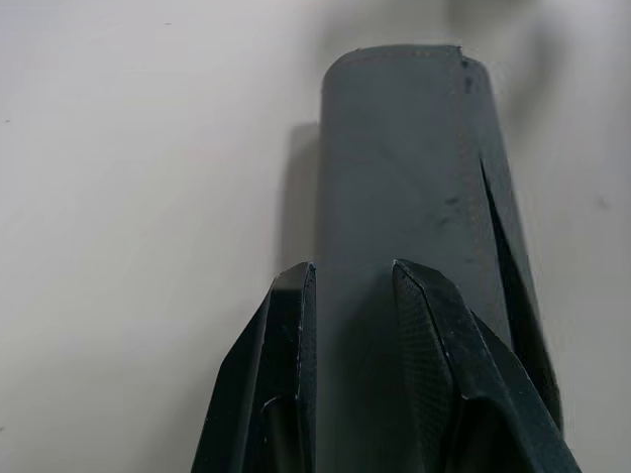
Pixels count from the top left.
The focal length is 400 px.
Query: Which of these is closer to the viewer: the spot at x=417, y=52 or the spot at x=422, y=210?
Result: The spot at x=422, y=210
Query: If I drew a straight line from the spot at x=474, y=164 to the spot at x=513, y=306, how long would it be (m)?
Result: 0.04 m
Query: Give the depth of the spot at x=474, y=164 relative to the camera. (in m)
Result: 0.12 m
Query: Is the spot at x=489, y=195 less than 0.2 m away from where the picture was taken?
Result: Yes
